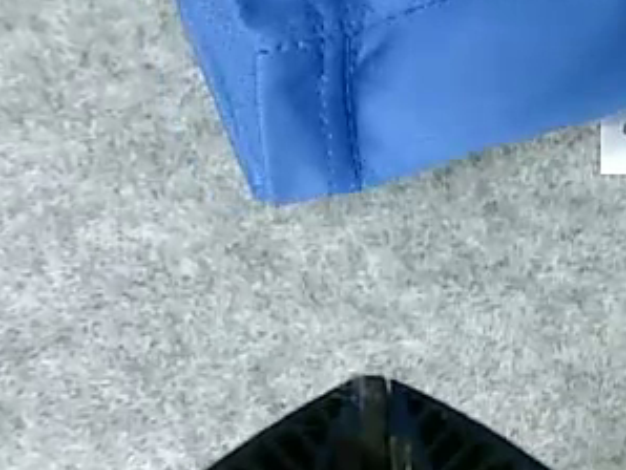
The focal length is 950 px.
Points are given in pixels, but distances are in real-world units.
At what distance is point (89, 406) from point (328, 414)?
0.361 feet

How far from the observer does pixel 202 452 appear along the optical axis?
22.1 centimetres

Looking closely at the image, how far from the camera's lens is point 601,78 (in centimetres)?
17.5

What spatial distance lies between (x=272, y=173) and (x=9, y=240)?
2.47 inches

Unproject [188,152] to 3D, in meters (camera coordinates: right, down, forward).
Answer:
(-0.025, -0.017, 0.199)

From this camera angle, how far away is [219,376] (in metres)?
0.214

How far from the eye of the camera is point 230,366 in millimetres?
213

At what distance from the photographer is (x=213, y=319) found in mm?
210

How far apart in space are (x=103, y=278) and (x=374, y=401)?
0.097 metres

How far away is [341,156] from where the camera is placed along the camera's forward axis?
0.183m

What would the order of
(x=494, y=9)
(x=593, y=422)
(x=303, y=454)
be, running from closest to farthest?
(x=303, y=454) → (x=494, y=9) → (x=593, y=422)

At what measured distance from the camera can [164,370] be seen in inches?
8.49

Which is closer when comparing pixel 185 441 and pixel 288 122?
pixel 288 122

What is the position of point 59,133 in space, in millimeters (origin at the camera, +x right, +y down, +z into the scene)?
(-51, -21, 202)

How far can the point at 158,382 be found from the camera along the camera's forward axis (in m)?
0.217

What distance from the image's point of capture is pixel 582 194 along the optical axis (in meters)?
0.190

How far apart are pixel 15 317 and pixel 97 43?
0.209 feet

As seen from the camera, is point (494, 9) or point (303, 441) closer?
point (303, 441)

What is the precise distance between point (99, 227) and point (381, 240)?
5.9cm

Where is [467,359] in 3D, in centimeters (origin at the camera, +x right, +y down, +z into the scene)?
(3.3, 2.7, 20.5)

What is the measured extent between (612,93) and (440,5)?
36 millimetres

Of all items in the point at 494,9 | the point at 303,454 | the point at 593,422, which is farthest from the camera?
the point at 593,422

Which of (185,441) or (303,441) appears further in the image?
(185,441)
